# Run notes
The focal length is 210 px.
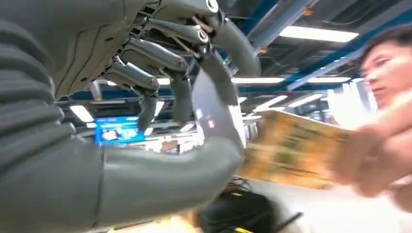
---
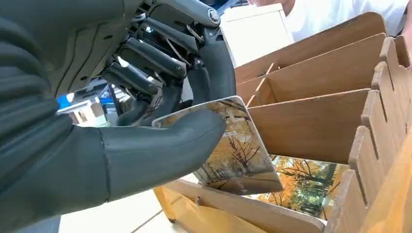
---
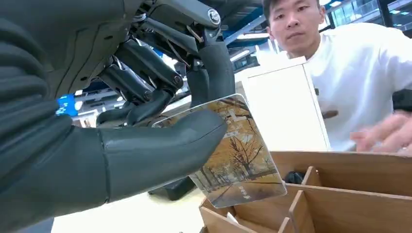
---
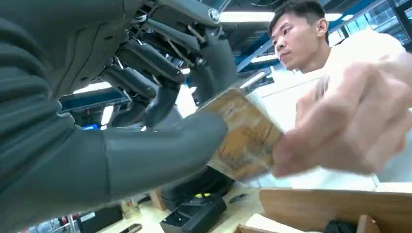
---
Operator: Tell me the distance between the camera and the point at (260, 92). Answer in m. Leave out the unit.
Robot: 0.312
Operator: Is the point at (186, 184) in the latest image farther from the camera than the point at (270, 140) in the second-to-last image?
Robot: Yes
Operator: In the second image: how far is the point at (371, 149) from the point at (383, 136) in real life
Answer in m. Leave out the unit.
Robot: 0.018
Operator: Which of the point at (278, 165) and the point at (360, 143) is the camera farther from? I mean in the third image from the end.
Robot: point at (278, 165)
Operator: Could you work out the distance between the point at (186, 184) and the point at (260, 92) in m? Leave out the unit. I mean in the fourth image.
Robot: 0.423
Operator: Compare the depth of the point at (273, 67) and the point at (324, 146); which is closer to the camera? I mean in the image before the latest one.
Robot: point at (273, 67)
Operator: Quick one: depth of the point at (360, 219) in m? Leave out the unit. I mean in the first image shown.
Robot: 0.404
